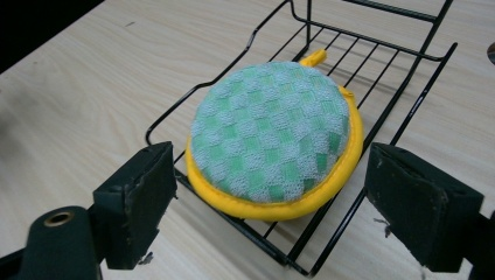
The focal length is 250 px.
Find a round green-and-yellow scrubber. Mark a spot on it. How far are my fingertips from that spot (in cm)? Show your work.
Where the fingertips would meet: at (267, 154), depth ≈ 11.2 cm
Round green-and-yellow scrubber: at (273, 148), depth ≈ 14.9 cm
Ahead = object depth - fingertip depth = 14.9 - 11.2 = 3.7 cm
Right of the fingertips ≈ 0.7 cm
Down from the fingertips ≈ -0.1 cm
Total distance = √(ahead² + right² + down²) = √(3.7² + 0.7² + (-0.1)²) = 3.8 cm
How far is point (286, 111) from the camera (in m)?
0.158
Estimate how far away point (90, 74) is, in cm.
33.7
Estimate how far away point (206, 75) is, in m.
0.291
